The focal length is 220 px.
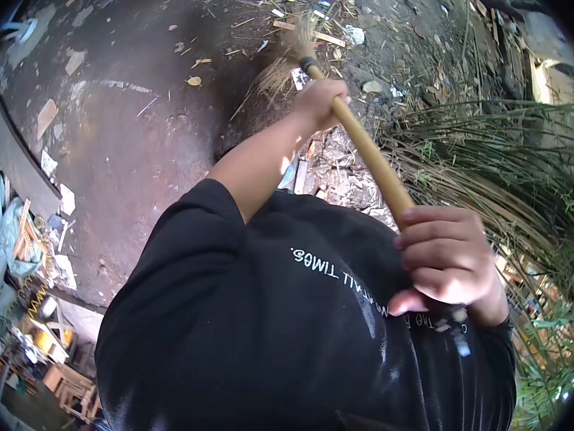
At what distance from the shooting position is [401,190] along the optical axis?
0.220m

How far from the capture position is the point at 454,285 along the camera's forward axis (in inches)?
4.90

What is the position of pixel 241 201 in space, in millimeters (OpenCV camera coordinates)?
(-65, -20, 312)

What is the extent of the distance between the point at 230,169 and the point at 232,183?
2.3cm

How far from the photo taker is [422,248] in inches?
6.25

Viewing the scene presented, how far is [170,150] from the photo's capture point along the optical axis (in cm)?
111.6

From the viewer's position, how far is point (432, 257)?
14.8 cm

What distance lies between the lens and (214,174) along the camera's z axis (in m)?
0.306

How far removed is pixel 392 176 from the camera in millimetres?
235

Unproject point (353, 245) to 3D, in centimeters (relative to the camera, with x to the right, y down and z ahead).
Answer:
(8.2, 3.6, 26.1)

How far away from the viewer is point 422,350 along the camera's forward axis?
141 mm

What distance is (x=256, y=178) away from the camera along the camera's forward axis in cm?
32.6

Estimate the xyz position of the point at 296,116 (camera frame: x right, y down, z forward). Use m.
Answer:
(0.019, -0.180, 0.373)
